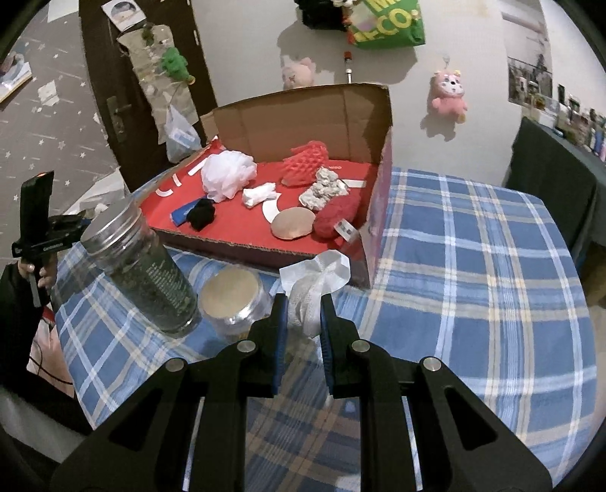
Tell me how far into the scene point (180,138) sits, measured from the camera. About 1.040 m
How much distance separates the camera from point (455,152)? About 0.959 m
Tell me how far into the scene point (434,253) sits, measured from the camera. About 0.210 m
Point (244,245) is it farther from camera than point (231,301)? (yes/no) Yes
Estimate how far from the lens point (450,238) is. About 0.220 m
